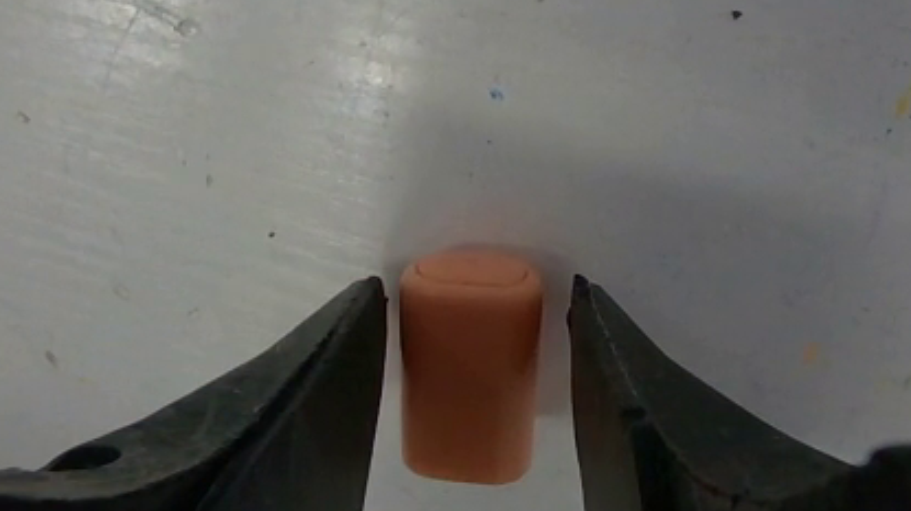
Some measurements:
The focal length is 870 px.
Determine whether the orange cap is narrower than 11 mm.
A: Yes B: No
B
Let me know the length of the orange cap.
A: 59 mm B: 41 mm
B
How far away from the viewer does the orange cap sit?
A: 631 mm B: 142 mm C: 1331 mm D: 299 mm
B
